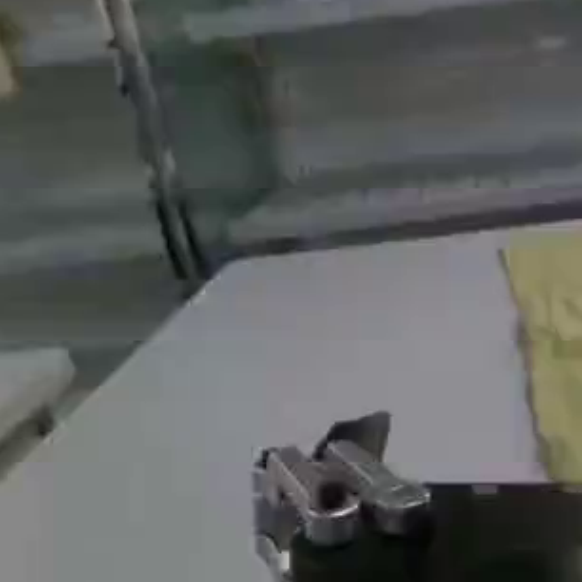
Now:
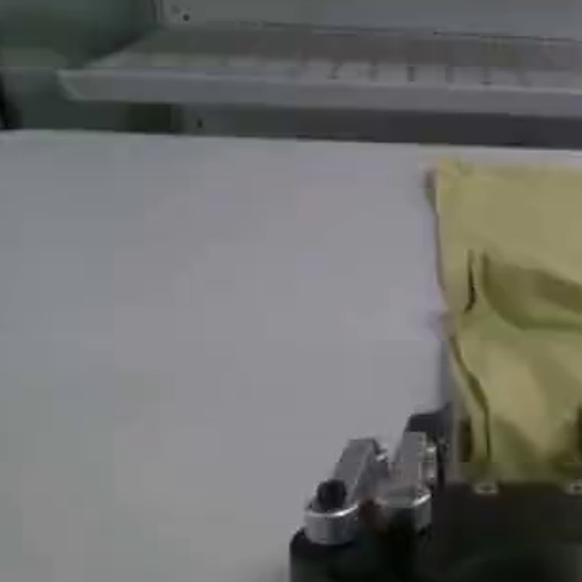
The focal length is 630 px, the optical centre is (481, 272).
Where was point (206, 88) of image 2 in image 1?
[329, 220]
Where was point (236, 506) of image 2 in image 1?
[426, 398]
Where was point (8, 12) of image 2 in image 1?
[195, 190]
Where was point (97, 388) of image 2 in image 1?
[345, 367]
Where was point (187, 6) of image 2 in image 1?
[308, 162]
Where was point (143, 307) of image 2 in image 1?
[352, 334]
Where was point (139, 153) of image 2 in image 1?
[316, 262]
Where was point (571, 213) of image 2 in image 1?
out of view
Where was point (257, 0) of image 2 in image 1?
[353, 149]
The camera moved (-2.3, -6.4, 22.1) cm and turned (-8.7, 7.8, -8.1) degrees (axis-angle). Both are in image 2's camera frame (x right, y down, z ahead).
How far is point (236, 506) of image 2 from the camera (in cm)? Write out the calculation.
Match in image 1: (426, 398)
Lens distortion: small
Corrected for the turn = (426, 398) rotated by (8.7, -7.8, 8.1) degrees = (329, 288)
Parallax in y = 288 − 506 = -218 px
Pixels from centre = 288 − 272 = 16 px
Depth = (focal length × move down − pixels from centre × move ahead) ÷ parallax = (630 × (-6.4) − 16 × 22.1) ÷ (-218) = (-4032 − 353.6) ÷ (-218) = -4385.6 ÷ (-218) = 20.1 cm
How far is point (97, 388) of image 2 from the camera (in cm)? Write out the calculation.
Match in image 1: (345, 367)
Lens distortion: small
Corrected for the turn = (345, 367) rotated by (8.7, -7.8, 8.1) degrees = (248, 246)
Parallax in x = 248 − 97 = 151 px
Pixels from centre = 248 − 481 = -233 px
Depth = (focal length × move right − pixels from centre × move ahead) ÷ parallax = (630 × (-2.3) − (-233) × 22.1) ÷ 151 = (-1449 − (-5149.3)) ÷ 151 = 3700.3 ÷ 151 = 24.5 cm
